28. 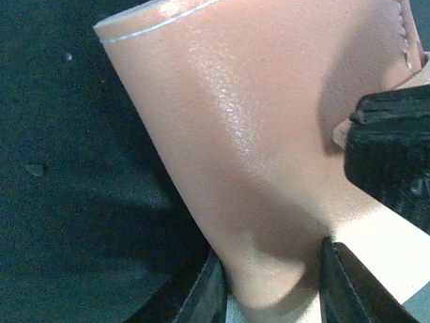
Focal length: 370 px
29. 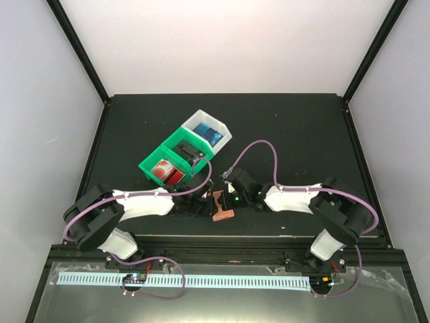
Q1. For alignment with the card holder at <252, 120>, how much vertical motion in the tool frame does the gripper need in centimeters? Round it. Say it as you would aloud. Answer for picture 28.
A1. up: four centimetres

